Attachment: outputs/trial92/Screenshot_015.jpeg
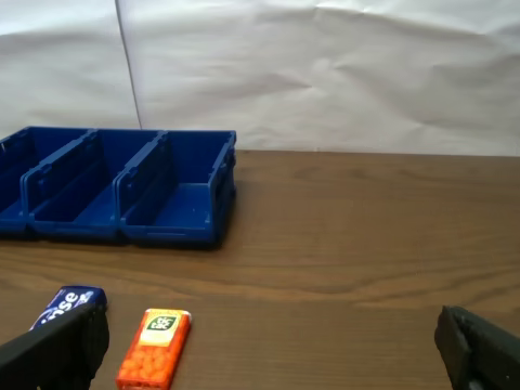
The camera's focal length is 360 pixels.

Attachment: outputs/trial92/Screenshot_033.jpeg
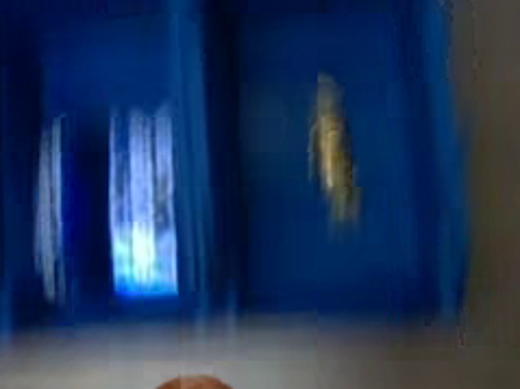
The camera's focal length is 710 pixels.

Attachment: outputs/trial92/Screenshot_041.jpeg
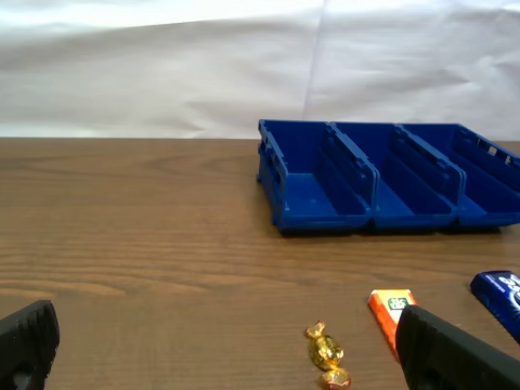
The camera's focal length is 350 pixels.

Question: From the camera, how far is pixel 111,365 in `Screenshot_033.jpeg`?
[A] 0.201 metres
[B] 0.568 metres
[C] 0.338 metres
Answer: C

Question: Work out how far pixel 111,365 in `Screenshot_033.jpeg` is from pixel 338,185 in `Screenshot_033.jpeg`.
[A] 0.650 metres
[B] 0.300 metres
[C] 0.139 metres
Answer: C

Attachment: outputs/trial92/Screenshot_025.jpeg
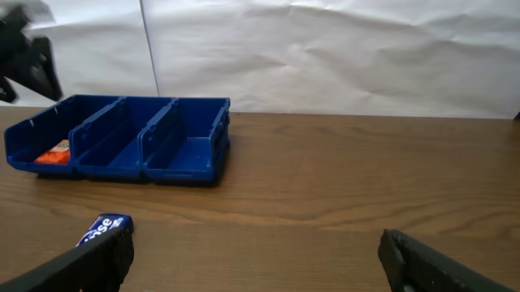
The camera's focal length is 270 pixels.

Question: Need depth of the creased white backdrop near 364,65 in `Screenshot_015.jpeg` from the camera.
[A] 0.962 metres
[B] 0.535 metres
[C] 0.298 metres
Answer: B

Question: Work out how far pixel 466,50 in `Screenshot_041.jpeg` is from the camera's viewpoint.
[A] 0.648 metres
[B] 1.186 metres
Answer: A

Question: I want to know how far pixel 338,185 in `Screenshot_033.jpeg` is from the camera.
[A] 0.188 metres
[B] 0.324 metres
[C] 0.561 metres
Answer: B

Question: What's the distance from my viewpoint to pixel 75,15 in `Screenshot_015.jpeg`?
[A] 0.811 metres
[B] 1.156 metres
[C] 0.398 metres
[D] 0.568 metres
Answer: D

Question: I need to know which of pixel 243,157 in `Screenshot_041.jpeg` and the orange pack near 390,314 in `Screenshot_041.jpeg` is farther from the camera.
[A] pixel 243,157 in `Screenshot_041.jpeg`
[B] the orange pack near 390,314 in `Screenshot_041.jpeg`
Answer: A

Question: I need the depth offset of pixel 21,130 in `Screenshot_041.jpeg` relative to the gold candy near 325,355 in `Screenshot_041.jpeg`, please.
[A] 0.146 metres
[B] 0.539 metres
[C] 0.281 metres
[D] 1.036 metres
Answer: C

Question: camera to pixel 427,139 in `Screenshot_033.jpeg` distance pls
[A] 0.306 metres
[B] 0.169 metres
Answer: A

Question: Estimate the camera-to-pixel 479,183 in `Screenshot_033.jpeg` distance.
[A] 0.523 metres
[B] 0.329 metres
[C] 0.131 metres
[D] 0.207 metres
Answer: B

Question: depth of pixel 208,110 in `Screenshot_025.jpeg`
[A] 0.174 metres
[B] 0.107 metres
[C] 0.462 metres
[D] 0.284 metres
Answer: C

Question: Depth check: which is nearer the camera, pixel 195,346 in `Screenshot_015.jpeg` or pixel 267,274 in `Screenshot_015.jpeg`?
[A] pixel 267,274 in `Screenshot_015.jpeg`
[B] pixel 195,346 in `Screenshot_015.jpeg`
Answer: B

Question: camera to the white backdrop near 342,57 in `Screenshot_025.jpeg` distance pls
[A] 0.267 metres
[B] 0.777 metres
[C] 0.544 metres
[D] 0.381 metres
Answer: C

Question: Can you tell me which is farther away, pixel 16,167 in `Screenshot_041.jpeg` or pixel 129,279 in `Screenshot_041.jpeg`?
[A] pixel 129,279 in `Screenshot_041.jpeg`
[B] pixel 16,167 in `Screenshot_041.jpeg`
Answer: B

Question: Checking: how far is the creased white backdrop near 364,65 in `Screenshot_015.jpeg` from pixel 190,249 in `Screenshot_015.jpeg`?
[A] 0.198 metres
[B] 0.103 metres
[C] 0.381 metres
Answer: C

